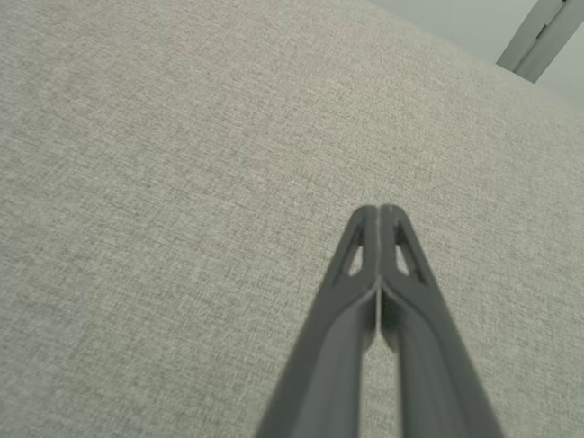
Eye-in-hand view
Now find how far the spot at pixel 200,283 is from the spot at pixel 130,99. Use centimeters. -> 9.8 cm
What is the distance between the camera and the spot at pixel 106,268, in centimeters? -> 16.1 cm
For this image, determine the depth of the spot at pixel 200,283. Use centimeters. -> 16.5 cm
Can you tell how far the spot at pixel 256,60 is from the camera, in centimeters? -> 25.2 cm
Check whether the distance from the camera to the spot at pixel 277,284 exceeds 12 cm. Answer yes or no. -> Yes
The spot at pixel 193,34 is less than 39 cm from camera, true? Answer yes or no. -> Yes
